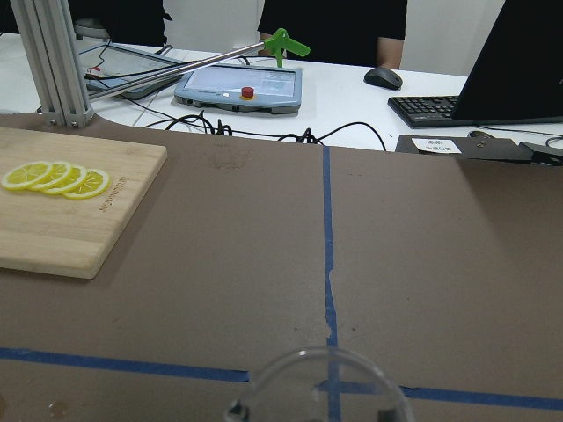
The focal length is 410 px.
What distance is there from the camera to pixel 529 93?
0.671 meters

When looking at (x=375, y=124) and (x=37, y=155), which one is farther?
(x=375, y=124)

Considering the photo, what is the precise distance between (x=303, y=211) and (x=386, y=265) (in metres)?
0.125

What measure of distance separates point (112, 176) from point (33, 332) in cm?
21.7

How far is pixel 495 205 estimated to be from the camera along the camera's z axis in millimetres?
559

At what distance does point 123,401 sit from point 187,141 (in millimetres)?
398

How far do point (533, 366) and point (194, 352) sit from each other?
1.000 ft

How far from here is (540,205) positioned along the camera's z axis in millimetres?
567

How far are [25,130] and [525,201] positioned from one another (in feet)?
2.343

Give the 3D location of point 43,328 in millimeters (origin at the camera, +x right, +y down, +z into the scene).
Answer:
(-212, 105, 359)

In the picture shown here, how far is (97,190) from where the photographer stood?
0.482m

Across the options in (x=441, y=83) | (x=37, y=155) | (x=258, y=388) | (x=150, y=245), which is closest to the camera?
(x=258, y=388)

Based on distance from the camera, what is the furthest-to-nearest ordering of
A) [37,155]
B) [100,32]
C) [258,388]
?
[100,32] > [37,155] > [258,388]

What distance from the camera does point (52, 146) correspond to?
552 millimetres

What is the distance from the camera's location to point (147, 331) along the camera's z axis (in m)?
0.364

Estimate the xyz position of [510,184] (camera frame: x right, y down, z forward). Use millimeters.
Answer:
(338, -38, 603)

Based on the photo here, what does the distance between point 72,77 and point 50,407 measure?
443 millimetres

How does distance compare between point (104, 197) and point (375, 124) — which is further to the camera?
point (375, 124)

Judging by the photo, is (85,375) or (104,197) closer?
(85,375)

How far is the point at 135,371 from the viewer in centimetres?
33.5

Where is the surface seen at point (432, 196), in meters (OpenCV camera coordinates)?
(0.207, -0.018, 0.562)

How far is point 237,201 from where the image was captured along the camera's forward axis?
520mm

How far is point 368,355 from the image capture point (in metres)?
0.363
